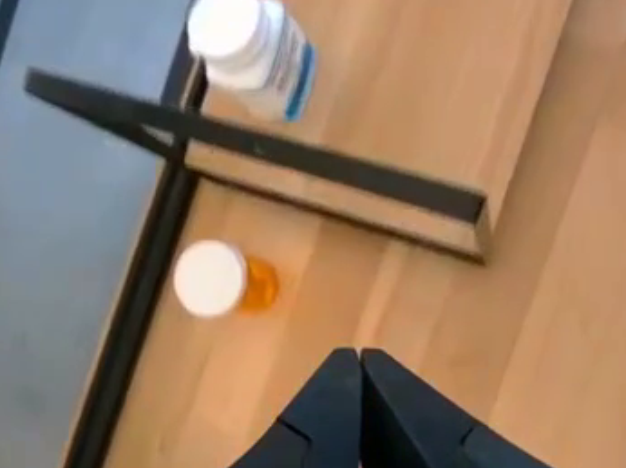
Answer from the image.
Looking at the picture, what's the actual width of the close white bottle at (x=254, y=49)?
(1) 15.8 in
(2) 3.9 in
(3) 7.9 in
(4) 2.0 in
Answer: 4
